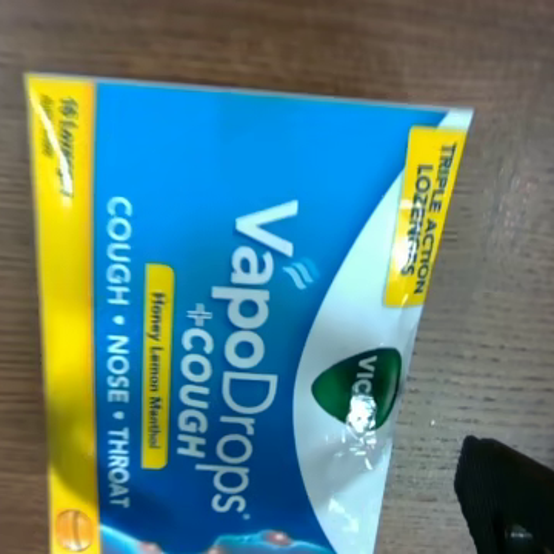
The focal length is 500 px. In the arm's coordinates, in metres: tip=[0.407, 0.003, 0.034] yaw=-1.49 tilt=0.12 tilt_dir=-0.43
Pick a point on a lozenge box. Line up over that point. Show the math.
Lozenge box: pixel (236, 308)
Going straight down, the gripper lands at: (227, 421)
Offset right in the picture: about 0.002 m
Offset up in the picture: about 0.026 m
Picture right, in the arm's axes = (cos(yaw), sin(yaw)) = (cos(-1.49), sin(-1.49)) = (0.081, -0.997)
Picture up, in the arm's axes = (-sin(yaw), cos(yaw)) = (0.997, 0.081)
Move = offset right * picture right + offset up * picture up = 0.002 * (0.081, -0.997) + 0.026 * (0.997, 0.081) = (0.026, 0.000) m
Target = tip + move = (0.407, 0.003) + (0.026, 0.000) = (0.433, 0.003) m
Length of the move = sqrt(0.026^2 + 0.000^2) = 0.026 m
Lined up already (within 0.02 m)? 0.026 >= 0.02, so no
